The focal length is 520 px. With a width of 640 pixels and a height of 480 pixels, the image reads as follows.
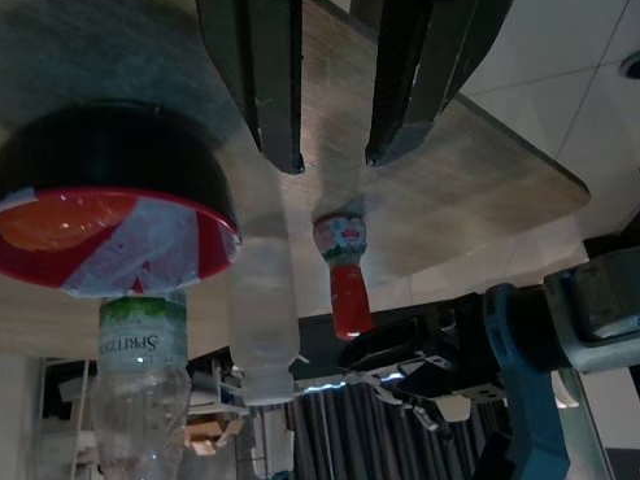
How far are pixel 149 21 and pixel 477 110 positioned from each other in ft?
0.627

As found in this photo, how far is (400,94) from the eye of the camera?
0.082 meters

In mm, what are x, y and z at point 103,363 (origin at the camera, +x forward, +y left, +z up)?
(344, 148, -85)

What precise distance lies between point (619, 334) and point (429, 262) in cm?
27.4

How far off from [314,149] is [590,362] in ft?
0.665

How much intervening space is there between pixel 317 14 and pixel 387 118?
0.483ft

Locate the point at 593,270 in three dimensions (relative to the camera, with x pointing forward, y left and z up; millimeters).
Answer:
(314, -162, -18)

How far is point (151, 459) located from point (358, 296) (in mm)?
183

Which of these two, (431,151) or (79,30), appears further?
(431,151)

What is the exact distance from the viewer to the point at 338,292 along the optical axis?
0.404 meters

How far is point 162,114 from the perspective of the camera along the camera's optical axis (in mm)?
257

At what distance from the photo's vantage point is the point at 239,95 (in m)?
0.081

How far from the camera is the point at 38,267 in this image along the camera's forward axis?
275 mm

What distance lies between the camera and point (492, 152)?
34.8 centimetres

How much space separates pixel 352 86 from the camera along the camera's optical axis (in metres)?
0.261

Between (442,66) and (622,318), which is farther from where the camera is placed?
(622,318)

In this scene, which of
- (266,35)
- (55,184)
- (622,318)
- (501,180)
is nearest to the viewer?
(266,35)

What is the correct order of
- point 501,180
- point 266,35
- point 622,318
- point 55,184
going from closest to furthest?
point 266,35 → point 55,184 → point 622,318 → point 501,180

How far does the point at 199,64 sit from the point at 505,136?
0.663ft

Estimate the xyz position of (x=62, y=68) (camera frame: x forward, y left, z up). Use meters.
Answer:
(0.216, 0.112, 0.075)

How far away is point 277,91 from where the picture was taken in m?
0.078

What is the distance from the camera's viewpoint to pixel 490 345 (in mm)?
327

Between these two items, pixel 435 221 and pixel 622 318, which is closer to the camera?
pixel 622 318
